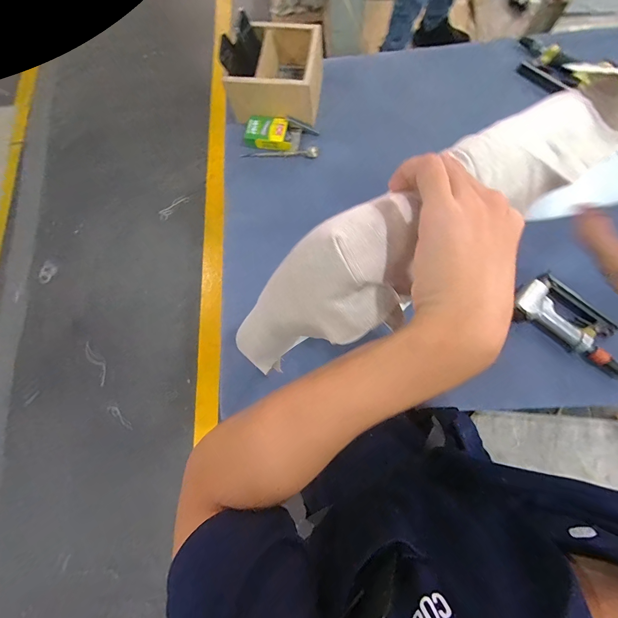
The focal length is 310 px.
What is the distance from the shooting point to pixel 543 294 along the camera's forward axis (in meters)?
0.666

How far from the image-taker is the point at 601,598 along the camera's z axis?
145 mm

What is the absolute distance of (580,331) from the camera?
0.653m

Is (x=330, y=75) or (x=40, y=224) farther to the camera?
(x=40, y=224)

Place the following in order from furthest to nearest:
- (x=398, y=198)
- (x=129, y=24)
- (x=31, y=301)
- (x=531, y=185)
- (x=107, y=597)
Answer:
1. (x=129, y=24)
2. (x=31, y=301)
3. (x=107, y=597)
4. (x=531, y=185)
5. (x=398, y=198)

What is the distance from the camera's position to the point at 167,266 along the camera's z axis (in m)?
1.715

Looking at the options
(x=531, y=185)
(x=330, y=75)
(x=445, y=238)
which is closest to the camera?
(x=445, y=238)

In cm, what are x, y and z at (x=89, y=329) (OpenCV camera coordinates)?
(-117.5, 11.1, 163.7)

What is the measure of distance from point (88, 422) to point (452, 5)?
2.516 m

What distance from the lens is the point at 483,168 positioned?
0.269m

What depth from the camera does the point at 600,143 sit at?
349 millimetres

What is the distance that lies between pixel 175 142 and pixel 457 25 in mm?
1591

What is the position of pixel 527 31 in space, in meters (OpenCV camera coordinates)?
(1.060, -1.347, 1.479)

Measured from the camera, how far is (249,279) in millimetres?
794

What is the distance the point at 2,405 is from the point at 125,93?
1.788 metres

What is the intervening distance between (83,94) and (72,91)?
0.249 feet

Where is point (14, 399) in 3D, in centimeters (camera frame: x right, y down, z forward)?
(-145.8, 45.1, 151.1)

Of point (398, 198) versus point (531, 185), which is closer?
point (398, 198)

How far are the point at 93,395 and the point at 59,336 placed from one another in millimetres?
405

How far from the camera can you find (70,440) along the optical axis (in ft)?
4.680

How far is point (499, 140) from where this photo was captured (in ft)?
0.934

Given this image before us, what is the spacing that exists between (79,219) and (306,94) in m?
1.633

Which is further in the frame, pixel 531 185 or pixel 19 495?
pixel 19 495
